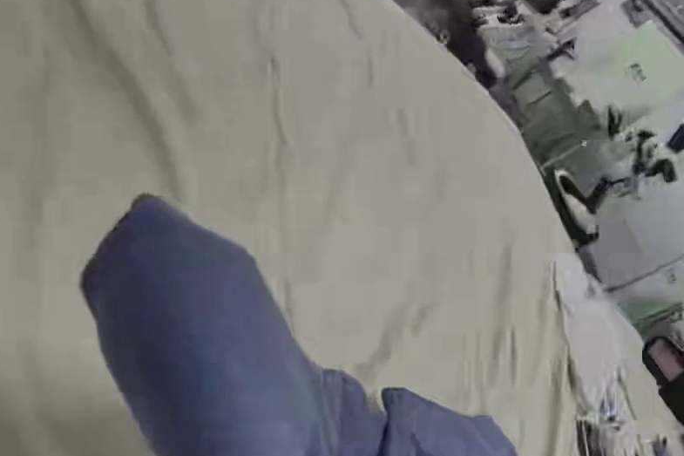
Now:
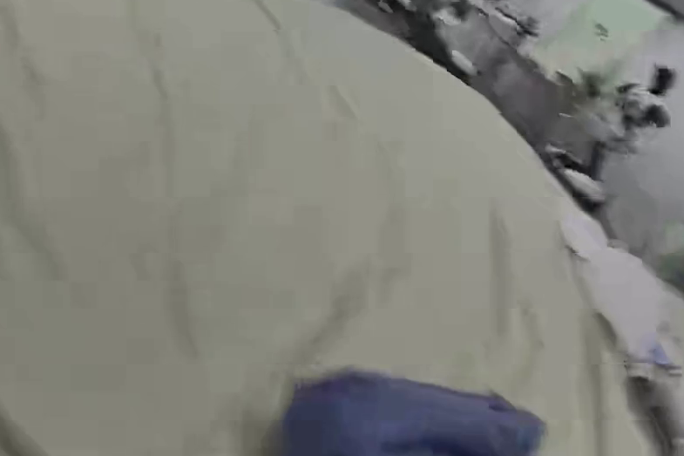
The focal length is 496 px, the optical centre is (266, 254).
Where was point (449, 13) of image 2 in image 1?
[493, 13]
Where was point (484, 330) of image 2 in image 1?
[479, 361]
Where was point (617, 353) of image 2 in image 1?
[575, 398]
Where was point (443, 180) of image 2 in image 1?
[471, 218]
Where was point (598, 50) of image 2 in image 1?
[629, 90]
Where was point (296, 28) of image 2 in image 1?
[376, 41]
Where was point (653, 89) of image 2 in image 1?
[671, 144]
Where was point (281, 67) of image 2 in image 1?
[363, 85]
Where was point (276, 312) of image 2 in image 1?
[348, 331]
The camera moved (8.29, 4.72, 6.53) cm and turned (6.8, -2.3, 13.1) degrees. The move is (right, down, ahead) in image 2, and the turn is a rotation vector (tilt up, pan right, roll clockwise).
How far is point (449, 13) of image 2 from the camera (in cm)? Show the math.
In image 1: (493, 13)
Lens distortion: too large to triangulate
Depth ~ 427.2 cm
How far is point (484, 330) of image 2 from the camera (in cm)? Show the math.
In image 1: (479, 361)
Lens distortion: too large to triangulate
Depth ~ 39.0 cm
